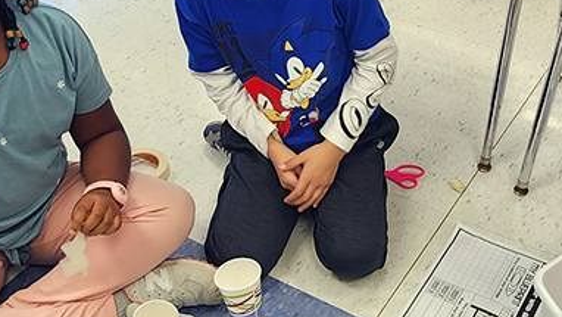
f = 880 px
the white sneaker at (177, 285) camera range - 1.4 m
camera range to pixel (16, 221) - 1.4 m
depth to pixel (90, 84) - 1.3 m
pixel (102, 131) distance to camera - 1.4 m
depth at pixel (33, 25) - 1.3 m
